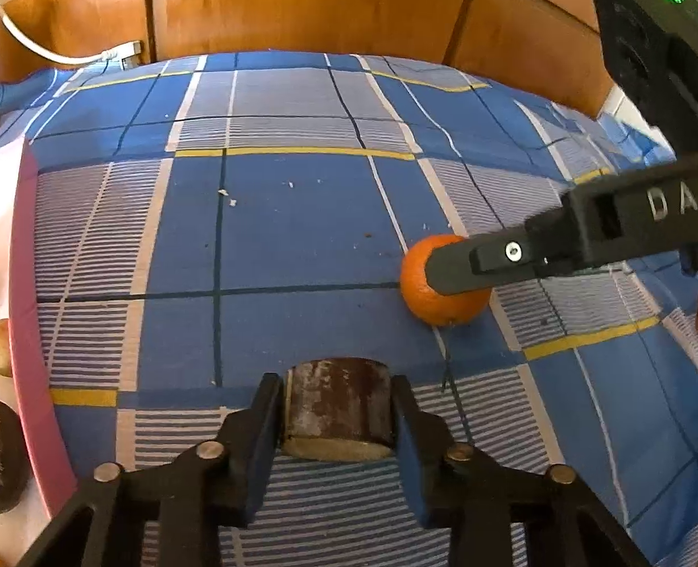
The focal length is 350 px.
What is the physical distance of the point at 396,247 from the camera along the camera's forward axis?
18.4 cm

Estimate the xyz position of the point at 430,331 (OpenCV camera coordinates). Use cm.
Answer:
(3.8, 2.2, 15.7)

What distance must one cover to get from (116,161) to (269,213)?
0.120 meters

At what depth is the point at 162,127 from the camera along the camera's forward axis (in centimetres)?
21.4

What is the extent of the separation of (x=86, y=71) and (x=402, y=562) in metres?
0.518

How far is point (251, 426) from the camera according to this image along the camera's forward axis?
8.4 centimetres

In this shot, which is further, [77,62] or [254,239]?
[77,62]

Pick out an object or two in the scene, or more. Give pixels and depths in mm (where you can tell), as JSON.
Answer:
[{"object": "pink-rimmed tray", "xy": [25, 294]}, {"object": "blue checked cloth", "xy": [290, 237], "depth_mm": 174}]

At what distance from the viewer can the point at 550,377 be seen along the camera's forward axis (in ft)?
0.498

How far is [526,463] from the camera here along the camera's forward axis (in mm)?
123

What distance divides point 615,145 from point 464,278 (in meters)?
0.588

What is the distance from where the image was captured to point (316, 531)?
9.6cm

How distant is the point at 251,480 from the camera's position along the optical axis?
6.9 centimetres

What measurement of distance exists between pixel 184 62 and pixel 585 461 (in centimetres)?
46.7

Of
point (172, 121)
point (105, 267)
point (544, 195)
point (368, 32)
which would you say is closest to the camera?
point (105, 267)

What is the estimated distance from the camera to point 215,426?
11.2 centimetres

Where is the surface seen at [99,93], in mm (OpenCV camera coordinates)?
(-240, -189, 239)
